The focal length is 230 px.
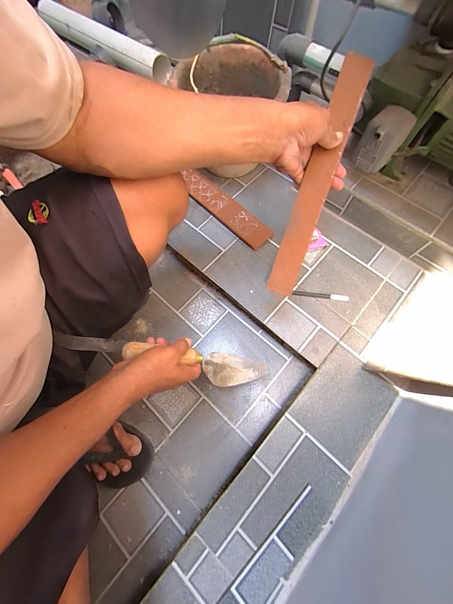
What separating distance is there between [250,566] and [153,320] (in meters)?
0.514

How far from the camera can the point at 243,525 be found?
1.355ft

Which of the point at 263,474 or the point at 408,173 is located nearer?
the point at 263,474

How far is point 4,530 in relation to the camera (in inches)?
8.13

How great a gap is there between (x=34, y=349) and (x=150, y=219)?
219mm

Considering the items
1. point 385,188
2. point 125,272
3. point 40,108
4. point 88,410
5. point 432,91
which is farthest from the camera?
point 385,188

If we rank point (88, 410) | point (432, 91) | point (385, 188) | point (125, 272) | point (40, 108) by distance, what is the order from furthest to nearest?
point (385, 188) > point (432, 91) > point (125, 272) > point (88, 410) > point (40, 108)

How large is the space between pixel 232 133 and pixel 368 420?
55.3cm

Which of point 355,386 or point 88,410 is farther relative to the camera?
point 355,386

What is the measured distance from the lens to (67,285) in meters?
0.321

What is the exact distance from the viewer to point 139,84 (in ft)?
0.838

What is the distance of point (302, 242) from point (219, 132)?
0.671ft

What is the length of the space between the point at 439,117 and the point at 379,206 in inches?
7.59

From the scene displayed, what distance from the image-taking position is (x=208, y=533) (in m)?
0.411

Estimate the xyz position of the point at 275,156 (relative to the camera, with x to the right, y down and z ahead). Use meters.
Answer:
(0.068, -0.201, 0.324)

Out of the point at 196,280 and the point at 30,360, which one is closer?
the point at 30,360

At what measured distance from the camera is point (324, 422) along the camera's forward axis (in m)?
0.468

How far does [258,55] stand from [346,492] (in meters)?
0.979

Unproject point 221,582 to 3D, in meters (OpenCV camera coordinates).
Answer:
(-0.009, 0.461, 0.385)

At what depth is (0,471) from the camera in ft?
0.724

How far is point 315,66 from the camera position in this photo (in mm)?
584

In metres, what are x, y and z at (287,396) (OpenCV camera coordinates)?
(0.142, 0.219, 0.543)

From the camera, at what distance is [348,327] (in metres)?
0.535
